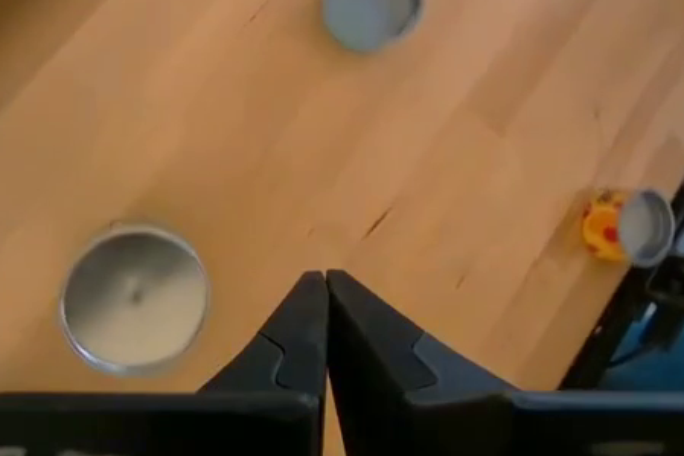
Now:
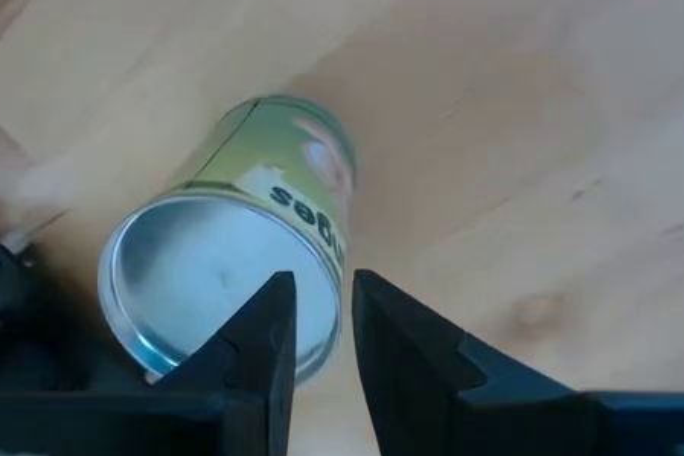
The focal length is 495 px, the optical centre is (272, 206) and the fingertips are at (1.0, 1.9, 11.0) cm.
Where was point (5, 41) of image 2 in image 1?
out of view
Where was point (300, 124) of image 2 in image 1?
[150, 229]
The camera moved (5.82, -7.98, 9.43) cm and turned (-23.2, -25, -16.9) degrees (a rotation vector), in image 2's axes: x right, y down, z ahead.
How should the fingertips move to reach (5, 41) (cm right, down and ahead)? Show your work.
Match in image 1: out of view, so can't triangulate
Depth by eye ≈ 21.5 cm
Right of the camera = (x - centre x) × depth / focal length = (5 - 272) × 21.5 / 495 = -11.6 cm
Down from the camera = (y - centre y) × depth / focal length = (41 - 206) × 21.5 / 495 = -7.2 cm
From the fingertips = (right, down, depth) - fingertips = (-11.6, -7.2, 21.5) - (1.0, 1.9, 11.0) = (-12.6, -9.1, 10.5) cm
Between the fingers? no
